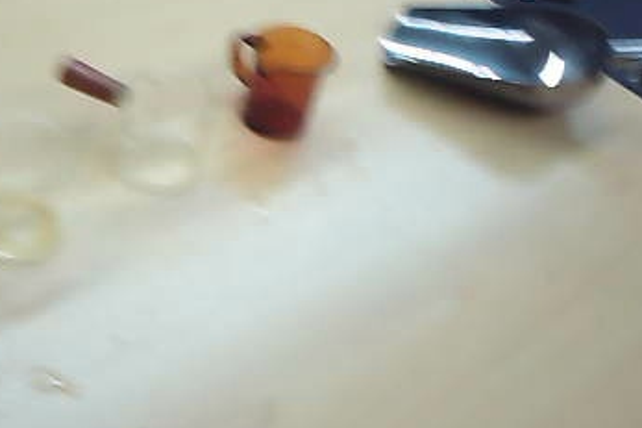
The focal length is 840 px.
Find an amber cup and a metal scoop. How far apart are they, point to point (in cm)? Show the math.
Amber cup: at (283, 78), depth ≈ 55.5 cm
Metal scoop: at (507, 54), depth ≈ 66.8 cm
Gap in the image plane ≈ 18.8 cm
Depth gap = 66.8 - 55.5 = 11.3 cm
Distance = √(gap in the image plane² + depth gap²) = √(18.8² + 11.3²) = 21.9 cm
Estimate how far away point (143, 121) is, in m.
0.584
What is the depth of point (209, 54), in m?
0.661
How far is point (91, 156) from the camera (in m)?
0.546
